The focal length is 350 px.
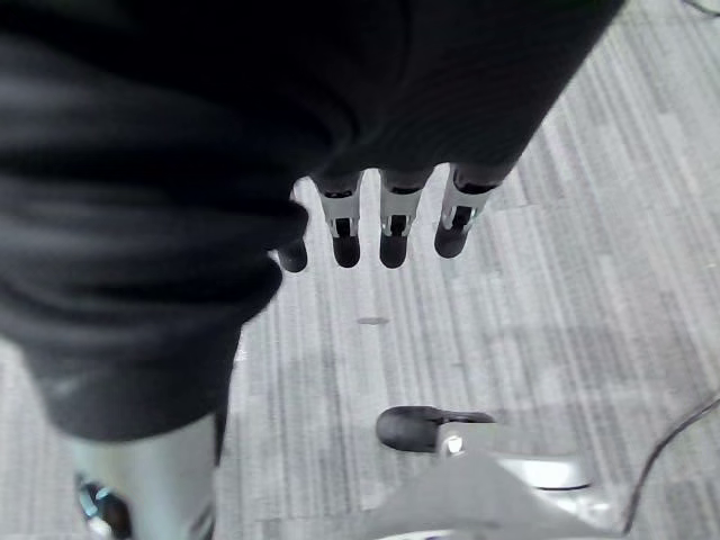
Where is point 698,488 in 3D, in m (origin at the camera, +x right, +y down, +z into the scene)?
(0.534, 0.301, 0.520)

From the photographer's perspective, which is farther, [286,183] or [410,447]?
[410,447]

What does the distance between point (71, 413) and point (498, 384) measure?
2.058 feet

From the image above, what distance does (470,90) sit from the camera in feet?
0.24

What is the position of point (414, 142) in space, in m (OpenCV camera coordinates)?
(0.018, -0.037, 0.090)

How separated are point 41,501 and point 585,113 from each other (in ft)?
3.95

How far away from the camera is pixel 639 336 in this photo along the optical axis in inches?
23.16

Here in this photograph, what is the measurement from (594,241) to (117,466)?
2.497 ft

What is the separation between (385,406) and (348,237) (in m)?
0.47

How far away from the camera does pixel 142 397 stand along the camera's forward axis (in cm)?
6.4

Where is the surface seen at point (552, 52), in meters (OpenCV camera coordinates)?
(0.040, -0.045, 0.067)

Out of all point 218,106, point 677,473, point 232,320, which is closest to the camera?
point 218,106

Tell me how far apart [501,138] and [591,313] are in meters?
0.64

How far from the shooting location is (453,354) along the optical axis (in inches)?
24.03

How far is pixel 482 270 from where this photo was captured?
2.086ft

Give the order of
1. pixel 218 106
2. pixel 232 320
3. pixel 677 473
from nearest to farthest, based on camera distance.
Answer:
pixel 218 106, pixel 232 320, pixel 677 473

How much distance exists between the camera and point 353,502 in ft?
1.84

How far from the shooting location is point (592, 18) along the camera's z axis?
62 mm

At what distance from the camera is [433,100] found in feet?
0.25

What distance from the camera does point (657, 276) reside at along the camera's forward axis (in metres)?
0.61

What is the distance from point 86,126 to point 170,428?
53 mm

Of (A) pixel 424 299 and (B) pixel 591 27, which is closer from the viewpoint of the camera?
(B) pixel 591 27
